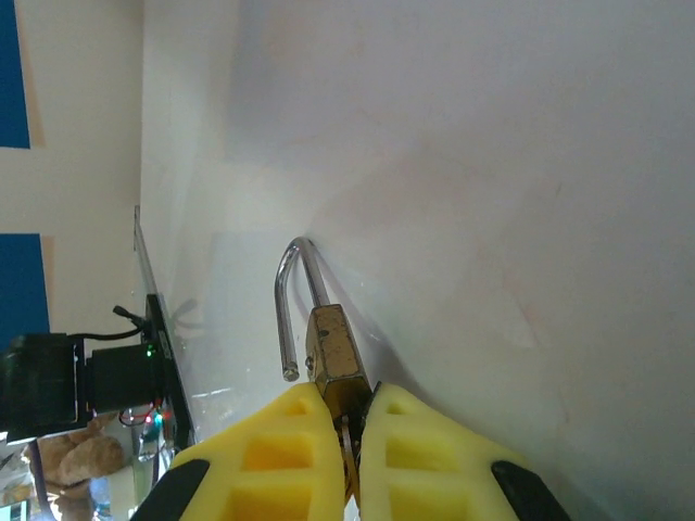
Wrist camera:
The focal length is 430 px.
**Question:** Please give distance of pixel (490, 340) from the small brass padlock near (331, 345).
A) 7 centimetres
B) 3 centimetres
**Answer:** B) 3 centimetres

**Question:** At what distance from the camera does the small brass padlock near (331, 345) appear?
A) 5 centimetres
B) 9 centimetres
C) 2 centimetres
D) 19 centimetres
**Answer:** B) 9 centimetres

**Question:** Tell me which of pixel (165, 428) and pixel (297, 263) sits nearer to the lens.
A) pixel (165, 428)
B) pixel (297, 263)
**Answer:** B) pixel (297, 263)

**Question:** Tell me the distance from the viewpoint to pixel (490, 340).
A) 8 centimetres
B) 19 centimetres
C) 29 centimetres
D) 13 centimetres
**Answer:** A) 8 centimetres

**Question:** Depth of pixel (481, 379) from the viewer?
A) 18 centimetres
B) 8 centimetres
**Answer:** B) 8 centimetres

**Question:** please estimate depth for pixel (572, 308)
A) 3 centimetres
B) 7 centimetres
**Answer:** B) 7 centimetres

